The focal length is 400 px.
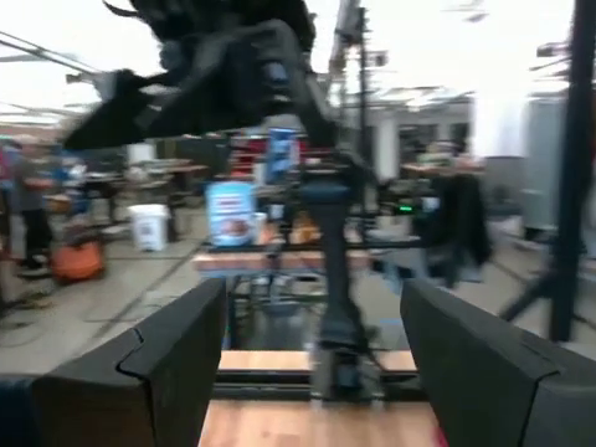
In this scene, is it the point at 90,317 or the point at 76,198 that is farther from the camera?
the point at 76,198

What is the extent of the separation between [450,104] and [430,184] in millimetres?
3503

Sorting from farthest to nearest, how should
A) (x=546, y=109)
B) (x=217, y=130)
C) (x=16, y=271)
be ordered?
(x=546, y=109) → (x=16, y=271) → (x=217, y=130)

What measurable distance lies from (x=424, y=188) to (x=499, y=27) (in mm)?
3983

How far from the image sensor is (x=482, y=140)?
531.8 cm

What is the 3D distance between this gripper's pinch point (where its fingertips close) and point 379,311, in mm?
3139

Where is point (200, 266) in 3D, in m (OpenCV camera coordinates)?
(-0.444, 0.195, 1.814)

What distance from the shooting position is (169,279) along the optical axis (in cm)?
430.7

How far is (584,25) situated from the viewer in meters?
0.57

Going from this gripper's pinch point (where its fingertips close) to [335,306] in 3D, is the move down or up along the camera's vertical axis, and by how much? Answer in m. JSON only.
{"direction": "down", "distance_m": 0.121}

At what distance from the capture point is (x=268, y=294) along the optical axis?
2.89 m

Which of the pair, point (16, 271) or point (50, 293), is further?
point (16, 271)

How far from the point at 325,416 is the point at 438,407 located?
0.66m

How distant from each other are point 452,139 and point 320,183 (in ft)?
17.21

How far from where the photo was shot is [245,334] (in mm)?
2597

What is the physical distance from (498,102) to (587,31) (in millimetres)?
5264

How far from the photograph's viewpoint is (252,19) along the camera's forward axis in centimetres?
33.5

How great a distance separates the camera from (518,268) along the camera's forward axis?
4215 mm

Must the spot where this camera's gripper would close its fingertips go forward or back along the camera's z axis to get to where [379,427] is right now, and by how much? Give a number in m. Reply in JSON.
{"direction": "forward", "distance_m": 0.544}

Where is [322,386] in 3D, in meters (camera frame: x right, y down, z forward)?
(0.043, 0.296, 0.728)

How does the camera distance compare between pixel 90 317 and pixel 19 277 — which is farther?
pixel 19 277

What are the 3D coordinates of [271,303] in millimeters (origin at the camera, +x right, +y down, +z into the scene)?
(-189, 560, 2810)

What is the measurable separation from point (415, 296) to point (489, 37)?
5.94 meters

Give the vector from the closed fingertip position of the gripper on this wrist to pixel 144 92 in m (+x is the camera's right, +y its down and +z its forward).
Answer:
(-0.125, -0.122, 0.198)

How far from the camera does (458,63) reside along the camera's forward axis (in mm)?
5186

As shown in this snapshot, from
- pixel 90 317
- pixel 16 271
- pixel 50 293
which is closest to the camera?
pixel 90 317

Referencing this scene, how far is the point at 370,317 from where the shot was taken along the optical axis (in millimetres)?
3031
